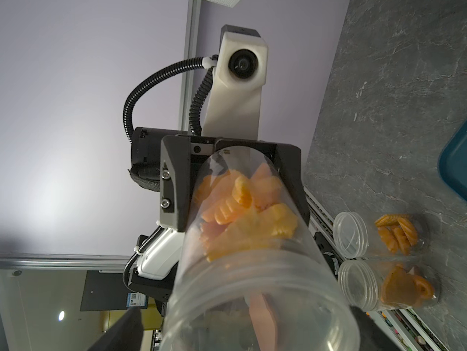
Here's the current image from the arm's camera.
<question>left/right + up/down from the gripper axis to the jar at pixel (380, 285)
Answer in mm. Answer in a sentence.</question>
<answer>In gripper coordinates, pointing the fingers straight at the jar at pixel (380, 285) calls for a shift of 190 millimetres to the right and 184 millimetres down.</answer>
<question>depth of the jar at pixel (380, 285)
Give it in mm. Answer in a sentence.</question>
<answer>Looking through the camera, the jar at pixel (380, 285) is about 343 millimetres away.</answer>
